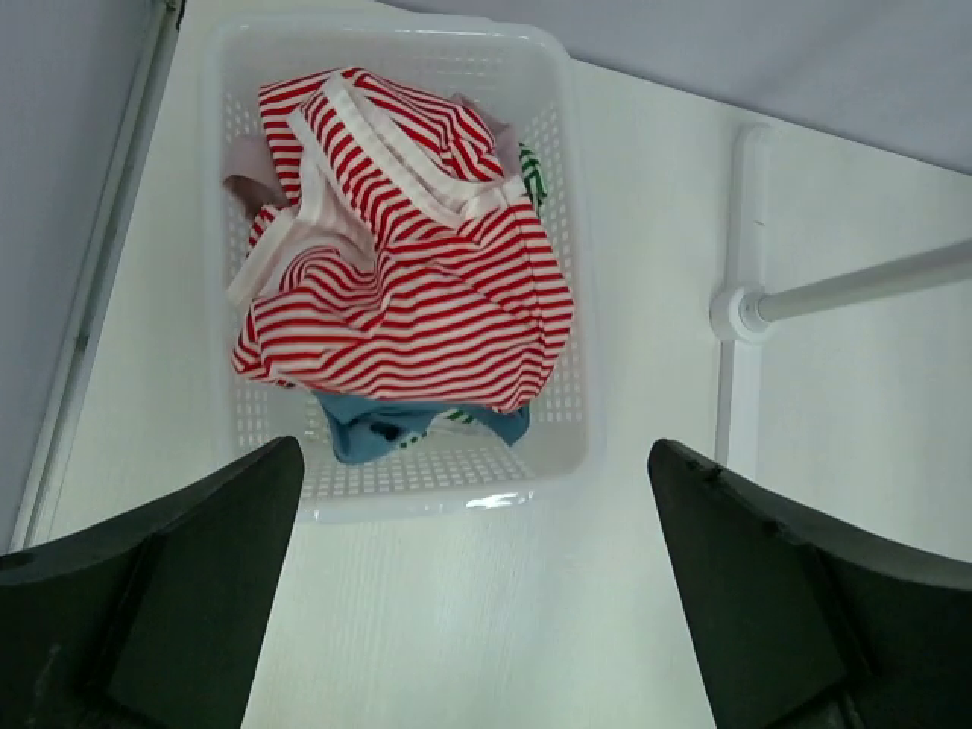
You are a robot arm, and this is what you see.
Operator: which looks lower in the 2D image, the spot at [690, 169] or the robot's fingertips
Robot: the robot's fingertips
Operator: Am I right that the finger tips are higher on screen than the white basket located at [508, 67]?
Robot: no
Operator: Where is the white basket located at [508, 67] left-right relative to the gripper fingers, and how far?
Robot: 15 mm right
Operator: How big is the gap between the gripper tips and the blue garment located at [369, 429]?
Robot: ~292 mm
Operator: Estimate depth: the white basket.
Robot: ~454 mm
